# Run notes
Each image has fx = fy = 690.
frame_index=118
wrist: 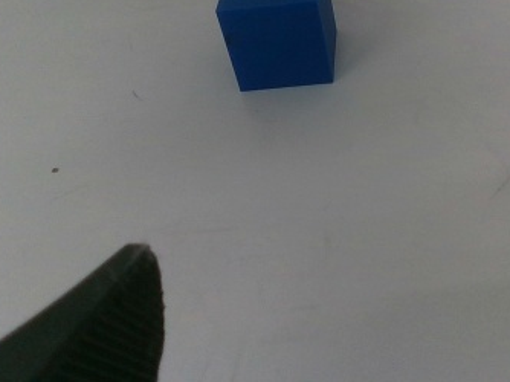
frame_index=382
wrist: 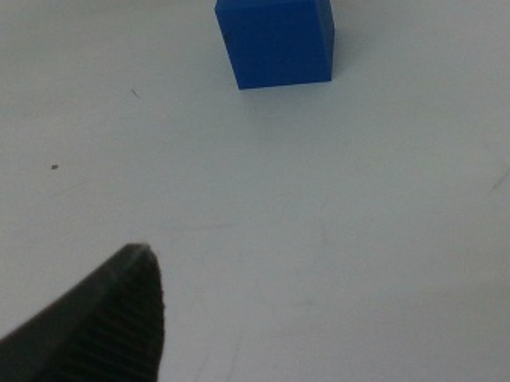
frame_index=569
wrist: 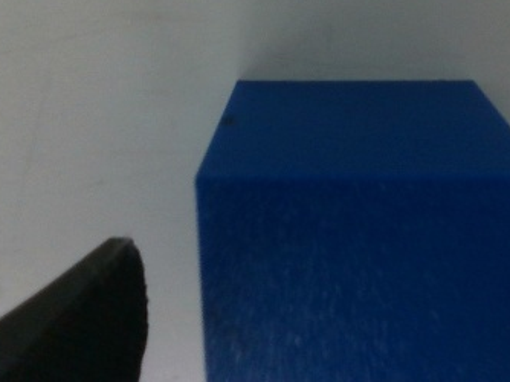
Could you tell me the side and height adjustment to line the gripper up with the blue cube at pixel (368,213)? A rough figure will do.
Right by 0 cm, up by 2 cm

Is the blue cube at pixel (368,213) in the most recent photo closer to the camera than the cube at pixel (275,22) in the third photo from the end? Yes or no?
Yes

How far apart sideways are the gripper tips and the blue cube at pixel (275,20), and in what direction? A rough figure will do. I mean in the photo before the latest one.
Left by 3 cm

